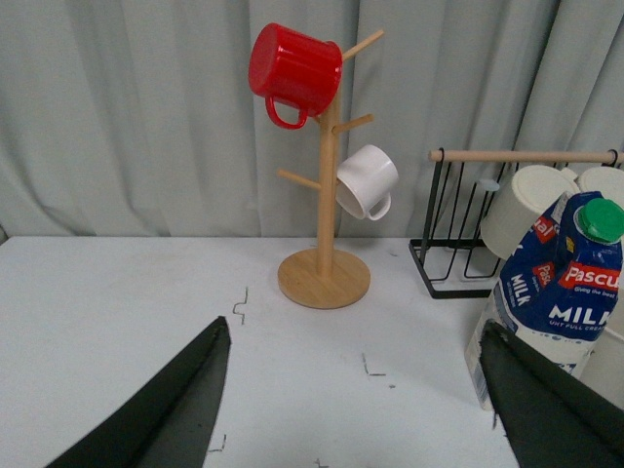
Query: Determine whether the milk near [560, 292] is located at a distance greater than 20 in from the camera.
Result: No
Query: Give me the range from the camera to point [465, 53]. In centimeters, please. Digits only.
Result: 46.8
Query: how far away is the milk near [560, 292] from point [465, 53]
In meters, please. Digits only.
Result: 0.327
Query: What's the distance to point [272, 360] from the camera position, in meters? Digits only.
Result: 0.417
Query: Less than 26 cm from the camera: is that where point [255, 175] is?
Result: No
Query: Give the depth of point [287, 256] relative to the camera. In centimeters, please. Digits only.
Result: 58.5
